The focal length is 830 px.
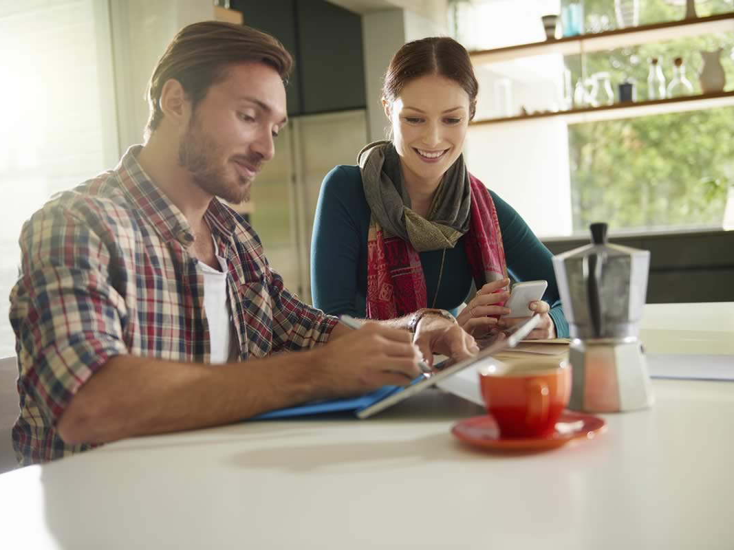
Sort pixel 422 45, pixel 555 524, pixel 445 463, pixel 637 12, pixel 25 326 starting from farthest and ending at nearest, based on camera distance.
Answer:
1. pixel 637 12
2. pixel 422 45
3. pixel 25 326
4. pixel 445 463
5. pixel 555 524

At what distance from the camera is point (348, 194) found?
7.07 feet

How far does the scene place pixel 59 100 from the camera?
11.2 feet

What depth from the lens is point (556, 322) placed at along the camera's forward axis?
1.89 meters

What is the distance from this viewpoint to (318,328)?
1528 mm

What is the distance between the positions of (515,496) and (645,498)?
101 millimetres

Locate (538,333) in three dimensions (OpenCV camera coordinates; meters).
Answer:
(0.33, 0.11, 1.62)

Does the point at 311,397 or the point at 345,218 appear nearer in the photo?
the point at 311,397

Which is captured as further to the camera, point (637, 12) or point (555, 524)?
point (637, 12)

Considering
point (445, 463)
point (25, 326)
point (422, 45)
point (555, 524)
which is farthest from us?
point (422, 45)

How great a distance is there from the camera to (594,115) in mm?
5003

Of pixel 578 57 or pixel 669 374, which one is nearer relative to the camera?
pixel 669 374

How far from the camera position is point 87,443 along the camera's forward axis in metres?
1.02

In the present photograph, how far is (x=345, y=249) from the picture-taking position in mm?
2085

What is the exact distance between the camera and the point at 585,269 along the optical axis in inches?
38.3

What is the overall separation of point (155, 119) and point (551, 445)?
38.6 inches

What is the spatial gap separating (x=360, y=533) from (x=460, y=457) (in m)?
0.21

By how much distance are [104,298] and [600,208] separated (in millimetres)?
4827

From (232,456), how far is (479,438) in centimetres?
25

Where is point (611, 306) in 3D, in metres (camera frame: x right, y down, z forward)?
(0.28, 0.04, 0.96)

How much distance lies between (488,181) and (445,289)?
3.51 m

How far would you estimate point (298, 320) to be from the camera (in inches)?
60.5

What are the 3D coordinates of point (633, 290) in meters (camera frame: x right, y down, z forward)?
(0.31, 0.02, 0.96)
